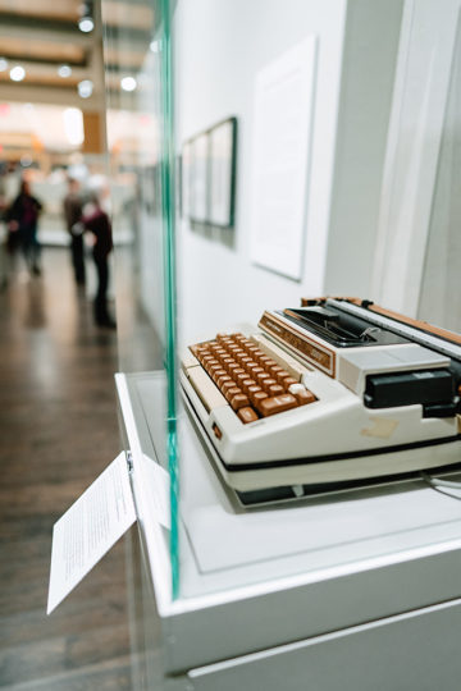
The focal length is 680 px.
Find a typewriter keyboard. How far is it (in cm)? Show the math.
Pixel: (246, 378)
Endpoints: (190, 349), (313, 402)
Size in pixels = √((313 - 190)² + (402 - 349)²) = 134 px
Physical size ≈ 22.1 cm
Distance = focal length × physical size / size in pixels = 680 × 22.1 / 134 = 112.1 cm
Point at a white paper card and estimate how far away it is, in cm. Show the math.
Pixel: (282, 160)
Endpoints: (274, 270), (292, 47)
Size in pixels = √((292 - 274)² + (270 - 47)²) = 224 px
Physical size ≈ 65.4 cm
Distance = focal length × physical size / size in pixels = 680 × 65.4 / 224 = 198.5 cm
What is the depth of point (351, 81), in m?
1.644
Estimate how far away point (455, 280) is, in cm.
154.8
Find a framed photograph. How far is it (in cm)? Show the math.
Pixel: (223, 173)
Endpoints: (220, 225), (226, 120)
Size in pixels = √((226 - 220)² + (225 - 120)²) = 105 px
Physical size ≈ 41.0 cm
Distance = focal length × physical size / size in pixels = 680 × 41.0 / 105 = 265.5 cm
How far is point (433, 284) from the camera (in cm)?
161.1
